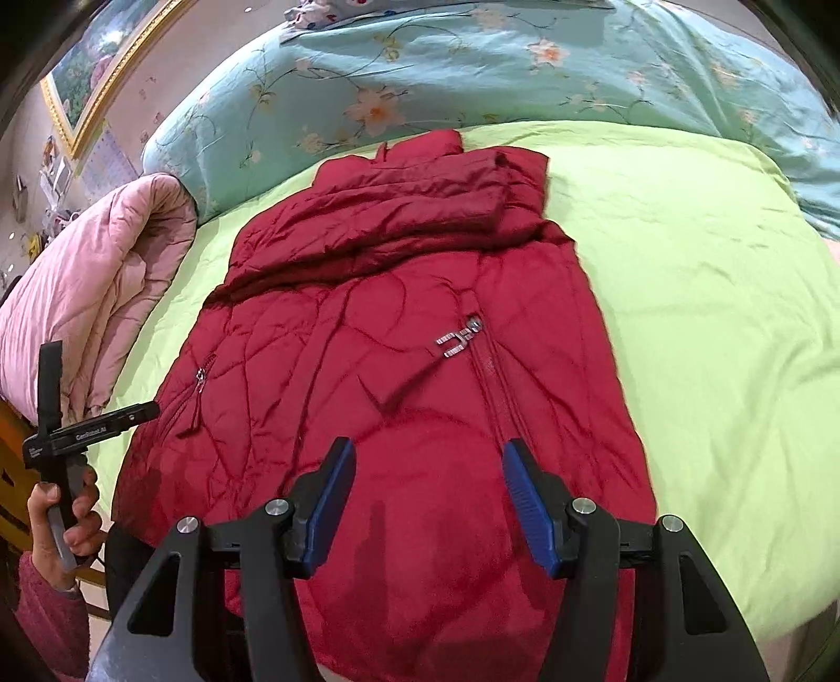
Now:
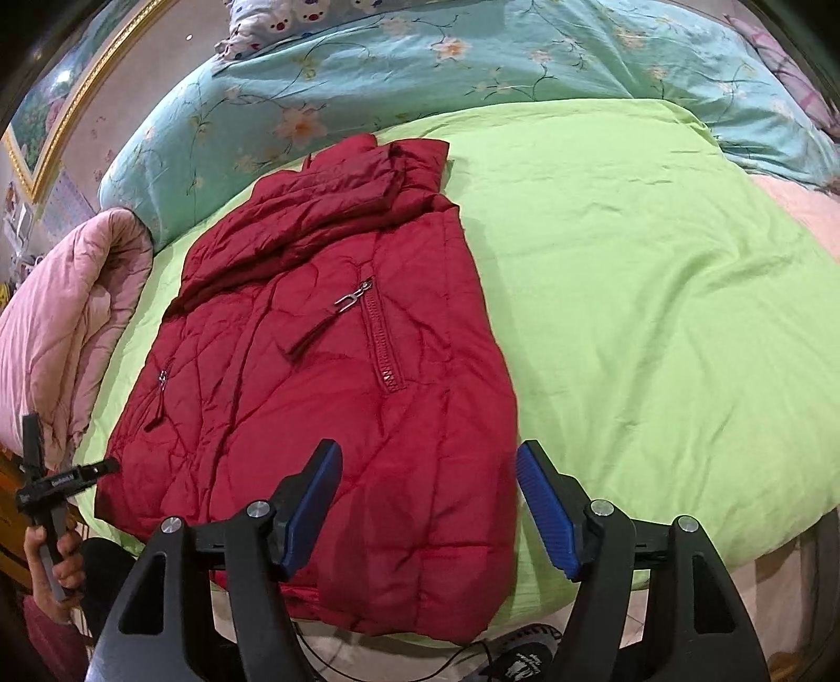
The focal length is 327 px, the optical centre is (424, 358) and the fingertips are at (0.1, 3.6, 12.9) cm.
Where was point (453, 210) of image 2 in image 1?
[570, 246]
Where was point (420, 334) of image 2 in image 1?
[554, 411]
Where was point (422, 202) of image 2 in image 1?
[534, 229]
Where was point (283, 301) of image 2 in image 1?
[360, 319]
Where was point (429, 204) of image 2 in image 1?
[539, 231]
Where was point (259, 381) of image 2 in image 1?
[334, 422]
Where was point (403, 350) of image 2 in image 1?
[536, 430]
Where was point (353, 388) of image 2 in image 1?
[474, 471]
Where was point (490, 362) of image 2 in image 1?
[632, 461]
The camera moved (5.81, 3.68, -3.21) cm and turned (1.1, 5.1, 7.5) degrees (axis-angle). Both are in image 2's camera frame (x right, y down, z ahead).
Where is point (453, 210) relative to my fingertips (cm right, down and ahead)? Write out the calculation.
Match in image 1: (570, 246)
Lens distortion: too large to triangulate
Depth by eye ≈ 28.3 cm
Right of the camera ≈ 2.8 cm
Down from the camera ≈ -13.8 cm
From the fingertips = (right, down, depth) - fingertips = (2.8, -13.8, 28.3) - (0.1, 3.6, 12.9) = (2.7, -17.4, 15.4) cm
If I closed now, would that point be between the fingertips? no
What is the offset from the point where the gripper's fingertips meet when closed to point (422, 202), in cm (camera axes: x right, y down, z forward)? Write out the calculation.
Match in image 1: (534, 229)
Lens distortion: too large to triangulate
Depth by eye ≈ 30.5 cm
Right of the camera ≈ -0.1 cm
Down from the camera ≈ -15.8 cm
From the fingertips = (right, down, depth) - fingertips = (-0.1, -15.8, 30.5) - (0.1, 3.6, 12.9) = (-0.2, -19.4, 17.6) cm
If I closed now, would that point be between the fingertips? no
